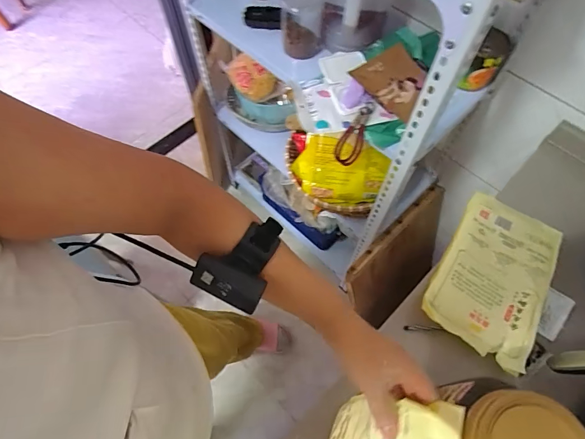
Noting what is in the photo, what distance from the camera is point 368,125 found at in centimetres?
69.7

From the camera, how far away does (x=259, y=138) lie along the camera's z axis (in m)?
1.188

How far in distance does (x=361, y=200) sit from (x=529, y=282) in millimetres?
454

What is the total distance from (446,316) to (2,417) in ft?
1.775

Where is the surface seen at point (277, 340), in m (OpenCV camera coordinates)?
(-0.052, 0.428, 1.300)

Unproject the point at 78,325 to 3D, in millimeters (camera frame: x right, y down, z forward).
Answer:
(-158, 78, 272)

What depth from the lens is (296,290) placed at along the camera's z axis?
39.0 cm

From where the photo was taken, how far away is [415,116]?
588 mm

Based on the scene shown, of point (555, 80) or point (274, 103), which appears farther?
point (274, 103)

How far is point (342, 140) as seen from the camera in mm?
706

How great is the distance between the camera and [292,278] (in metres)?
0.389

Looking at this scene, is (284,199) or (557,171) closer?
(557,171)

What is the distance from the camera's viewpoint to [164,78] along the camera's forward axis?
1844 mm

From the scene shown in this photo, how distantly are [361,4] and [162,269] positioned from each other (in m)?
1.139

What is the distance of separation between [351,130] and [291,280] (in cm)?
40.3

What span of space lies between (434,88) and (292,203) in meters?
0.821

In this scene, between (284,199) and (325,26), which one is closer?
(325,26)

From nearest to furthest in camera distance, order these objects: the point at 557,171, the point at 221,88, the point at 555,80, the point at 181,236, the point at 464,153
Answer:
the point at 181,236 → the point at 555,80 → the point at 557,171 → the point at 464,153 → the point at 221,88

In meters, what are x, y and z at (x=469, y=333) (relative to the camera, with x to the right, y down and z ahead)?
(0.268, 0.173, 0.558)

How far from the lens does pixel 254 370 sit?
4.216 ft

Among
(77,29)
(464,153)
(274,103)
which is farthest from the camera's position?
(77,29)

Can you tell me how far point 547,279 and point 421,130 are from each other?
317 millimetres

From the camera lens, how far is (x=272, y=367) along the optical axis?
4.211ft
